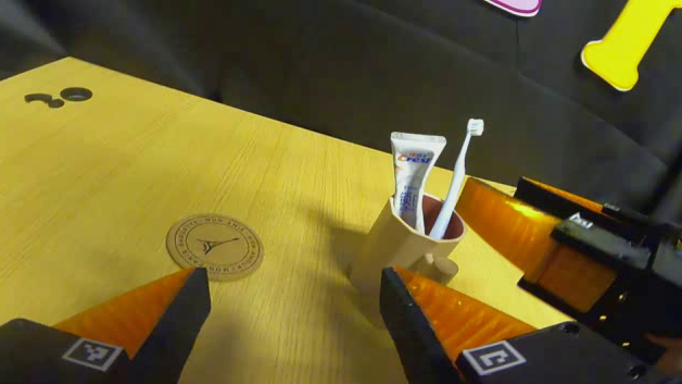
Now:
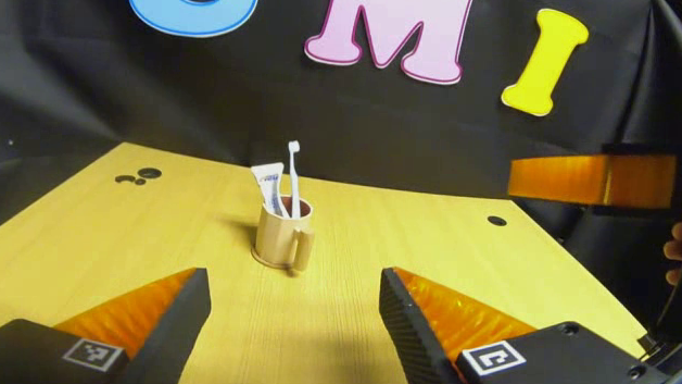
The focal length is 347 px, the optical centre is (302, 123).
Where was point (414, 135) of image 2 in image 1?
[461, 85]
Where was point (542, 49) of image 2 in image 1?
[637, 2]
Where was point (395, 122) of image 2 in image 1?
[438, 61]
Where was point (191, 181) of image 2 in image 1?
[127, 109]
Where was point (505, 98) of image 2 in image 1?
[586, 56]
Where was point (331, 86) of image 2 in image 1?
out of view
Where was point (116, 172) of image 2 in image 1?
[32, 89]
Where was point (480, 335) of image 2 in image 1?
on the gripper
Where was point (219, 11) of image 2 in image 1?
out of view
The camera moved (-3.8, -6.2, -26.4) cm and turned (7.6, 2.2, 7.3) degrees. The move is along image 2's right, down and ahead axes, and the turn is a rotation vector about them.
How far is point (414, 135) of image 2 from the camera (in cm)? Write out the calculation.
In image 1: (461, 85)
Lens distortion: too large to triangulate
Depth by eye ≈ 78.9 cm
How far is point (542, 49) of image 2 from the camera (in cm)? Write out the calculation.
In image 1: (637, 2)
Lens distortion: too large to triangulate
Depth by eye ≈ 66.2 cm
